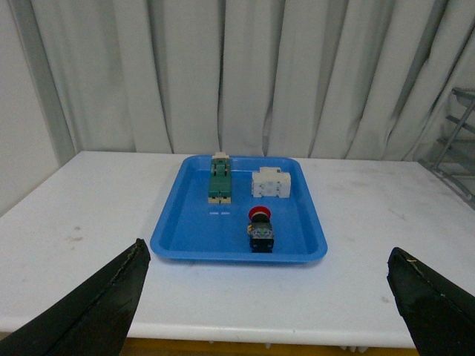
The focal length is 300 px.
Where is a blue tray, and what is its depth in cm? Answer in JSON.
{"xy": [195, 230], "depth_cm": 51.0}
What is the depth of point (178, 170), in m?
0.693
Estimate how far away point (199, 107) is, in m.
0.677
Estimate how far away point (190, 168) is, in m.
0.659
